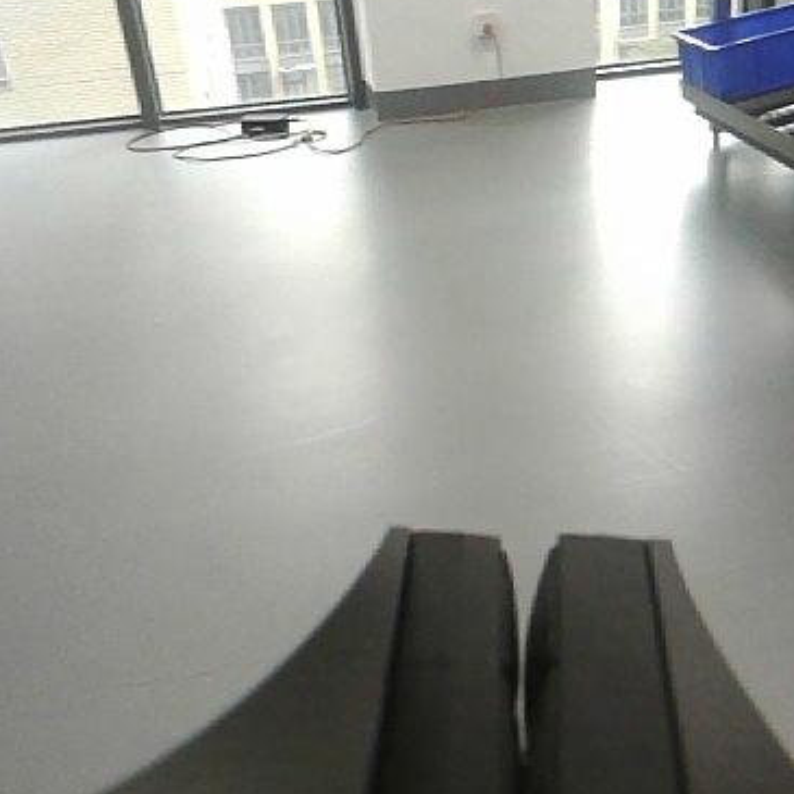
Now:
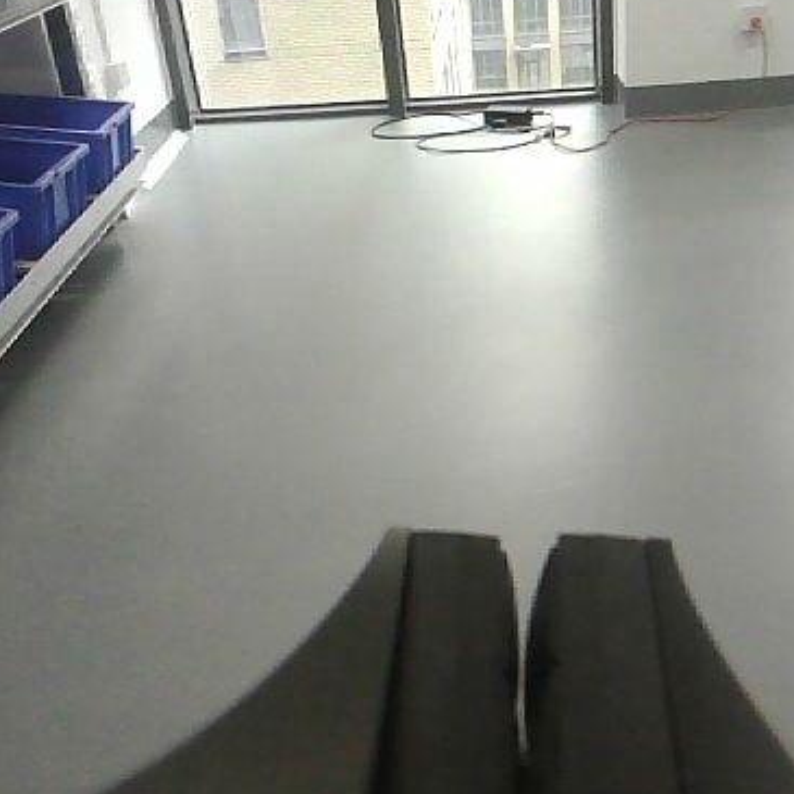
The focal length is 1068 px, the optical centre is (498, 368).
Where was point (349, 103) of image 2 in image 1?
[100, 120]
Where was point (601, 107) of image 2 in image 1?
[355, 112]
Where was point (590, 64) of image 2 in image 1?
[339, 74]
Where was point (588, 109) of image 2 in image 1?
[342, 115]
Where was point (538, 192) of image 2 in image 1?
[299, 192]
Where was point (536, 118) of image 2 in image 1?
[292, 125]
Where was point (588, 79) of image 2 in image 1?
[342, 88]
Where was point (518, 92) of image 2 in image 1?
[273, 102]
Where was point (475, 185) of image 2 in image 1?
[237, 190]
